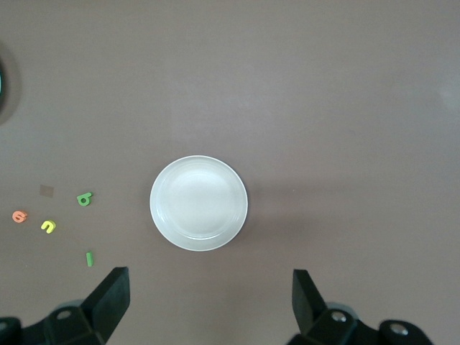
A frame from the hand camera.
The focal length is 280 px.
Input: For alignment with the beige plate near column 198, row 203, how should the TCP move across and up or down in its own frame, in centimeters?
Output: 5.6 centimeters left, then 5.0 centimeters down
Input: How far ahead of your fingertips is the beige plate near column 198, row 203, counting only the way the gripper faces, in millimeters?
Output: 417 millimeters
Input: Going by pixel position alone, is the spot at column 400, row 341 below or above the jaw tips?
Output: below
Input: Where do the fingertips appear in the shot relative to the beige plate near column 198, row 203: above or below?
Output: below
